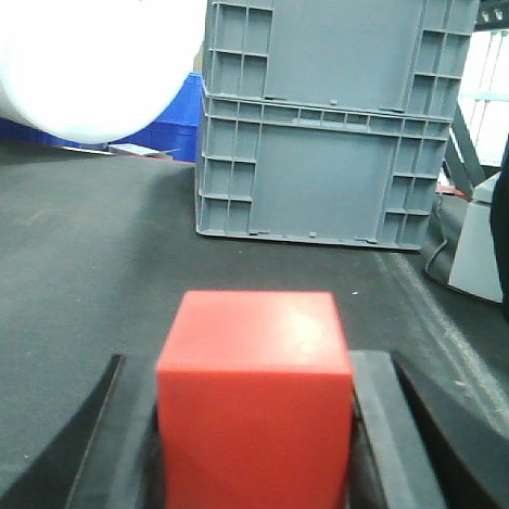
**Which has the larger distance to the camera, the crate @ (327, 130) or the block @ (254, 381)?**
crate

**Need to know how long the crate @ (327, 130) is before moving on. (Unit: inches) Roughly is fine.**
15

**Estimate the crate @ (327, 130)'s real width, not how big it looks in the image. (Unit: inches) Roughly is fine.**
9

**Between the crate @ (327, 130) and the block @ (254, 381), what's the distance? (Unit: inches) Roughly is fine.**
32

